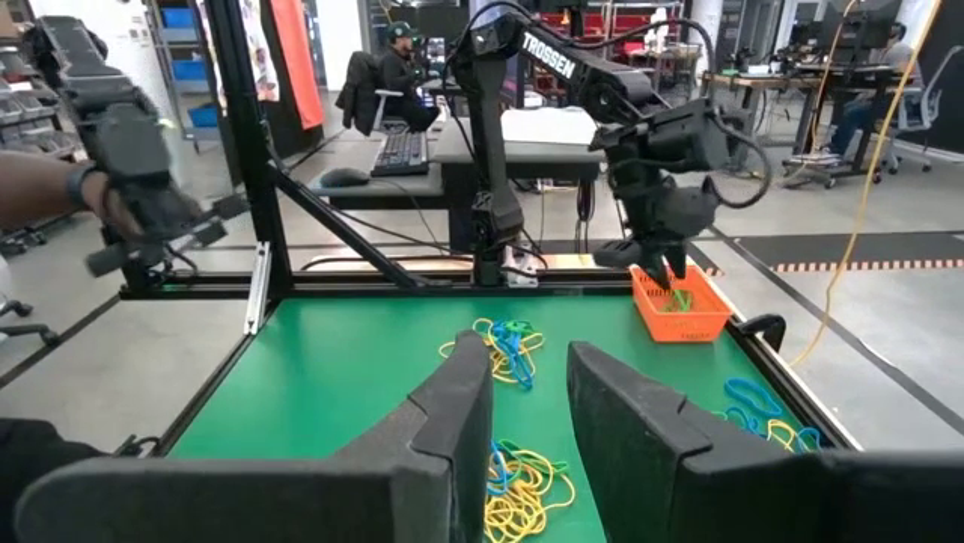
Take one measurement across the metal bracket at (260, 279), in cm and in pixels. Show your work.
True size ≈ 14.7 cm
Endpoints: (252, 333), (266, 242)
Size in pixels = √((266 − 252)² + (333 − 242)²) = 92 px
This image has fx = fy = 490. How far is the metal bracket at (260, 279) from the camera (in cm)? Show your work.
Depth = focal length × true size / size in pixels = 490 × 14.7 / 92 = 78.3 cm
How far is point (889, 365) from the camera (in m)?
1.96
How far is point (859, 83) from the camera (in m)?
3.38
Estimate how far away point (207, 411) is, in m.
0.59
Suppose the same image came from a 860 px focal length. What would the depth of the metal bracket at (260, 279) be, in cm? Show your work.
Depth = focal length × true size / size in pixels = 860 × 14.7 / 92 = 137.4 cm
